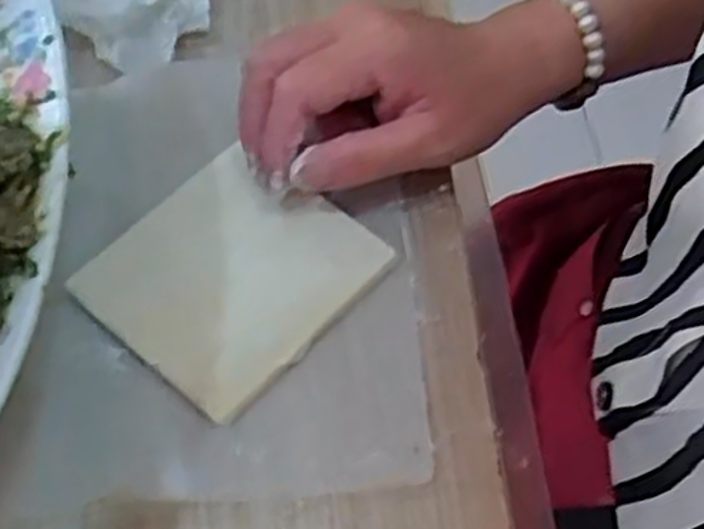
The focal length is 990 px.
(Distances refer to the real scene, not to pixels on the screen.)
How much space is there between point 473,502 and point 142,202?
190 mm

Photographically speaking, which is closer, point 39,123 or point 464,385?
point 39,123

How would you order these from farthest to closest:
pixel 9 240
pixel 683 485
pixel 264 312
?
1. pixel 264 312
2. pixel 683 485
3. pixel 9 240

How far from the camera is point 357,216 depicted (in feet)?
1.379

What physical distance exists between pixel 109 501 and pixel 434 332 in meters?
0.138

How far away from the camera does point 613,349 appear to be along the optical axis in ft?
1.408

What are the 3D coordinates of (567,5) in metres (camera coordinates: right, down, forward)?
(0.094, -0.112, 0.429)

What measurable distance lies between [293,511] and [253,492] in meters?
0.017

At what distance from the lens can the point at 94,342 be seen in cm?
39.3

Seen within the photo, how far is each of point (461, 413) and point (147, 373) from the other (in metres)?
0.123

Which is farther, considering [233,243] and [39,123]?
[233,243]

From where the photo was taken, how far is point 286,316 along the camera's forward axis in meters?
0.393

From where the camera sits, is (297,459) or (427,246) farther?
(427,246)

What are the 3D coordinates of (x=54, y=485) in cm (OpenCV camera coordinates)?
(-10.9, 8.1, 36.8)

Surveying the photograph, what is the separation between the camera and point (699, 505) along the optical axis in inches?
13.74

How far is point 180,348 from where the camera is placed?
0.392 m

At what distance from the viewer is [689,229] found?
36.5 centimetres

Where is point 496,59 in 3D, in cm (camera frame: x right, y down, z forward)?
(6.0, -8.5, 41.1)

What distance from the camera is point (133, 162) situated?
44.1 centimetres

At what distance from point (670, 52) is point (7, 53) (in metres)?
0.295

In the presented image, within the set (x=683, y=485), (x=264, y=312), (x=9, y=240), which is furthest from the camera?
(x=264, y=312)

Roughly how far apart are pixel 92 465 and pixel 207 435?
44 mm

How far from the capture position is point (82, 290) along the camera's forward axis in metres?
0.406
